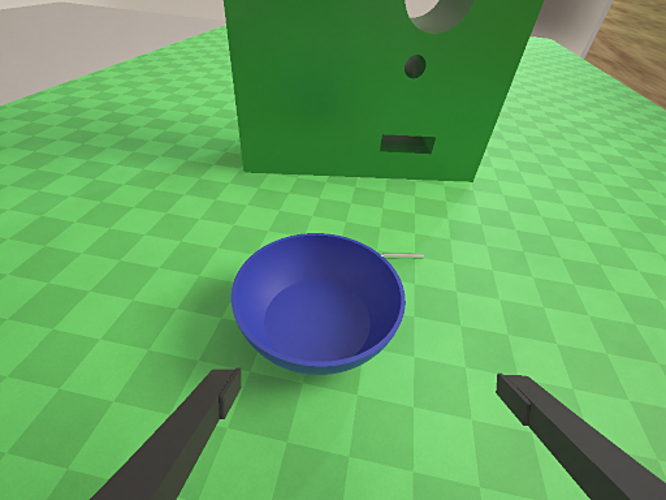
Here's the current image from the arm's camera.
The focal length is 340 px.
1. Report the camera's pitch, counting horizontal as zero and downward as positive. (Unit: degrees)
42°
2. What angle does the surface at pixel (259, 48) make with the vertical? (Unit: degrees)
0°
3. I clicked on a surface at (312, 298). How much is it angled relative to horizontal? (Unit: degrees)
0°
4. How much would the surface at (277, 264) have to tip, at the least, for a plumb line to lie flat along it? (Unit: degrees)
25°
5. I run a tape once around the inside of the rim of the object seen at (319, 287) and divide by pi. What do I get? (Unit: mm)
72 mm
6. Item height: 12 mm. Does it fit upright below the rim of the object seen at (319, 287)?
yes
